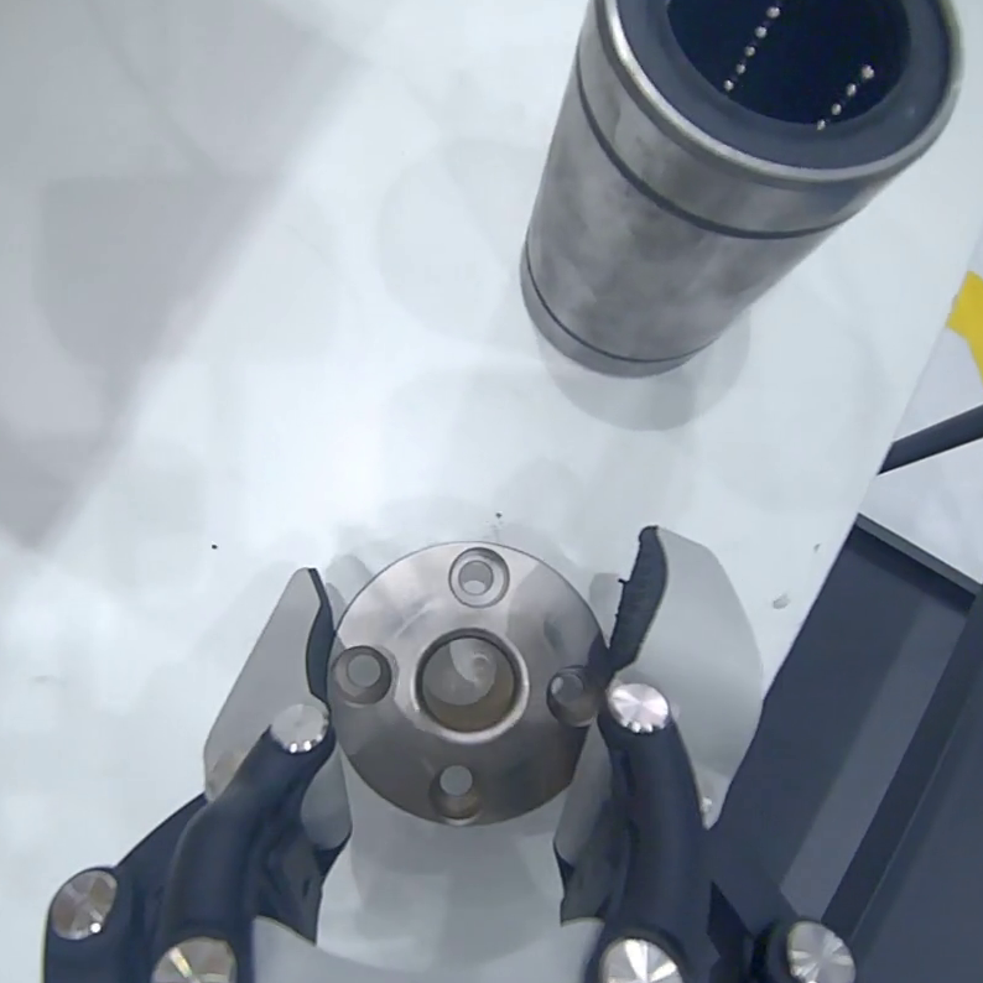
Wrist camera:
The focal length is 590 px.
**what depth is the flanged disc near (453,682) at
Round it. Spell it out.**
Eleven centimetres

**Planning a pinch grasp: is the flanged disc near (453,682) narrower than the 7 centimetres finger gap?**
Yes

**Judging from the image, how far is the flanged disc near (453,682) from the steel cylinder near (738,159)? Round it. Spell it out.**
Nine centimetres

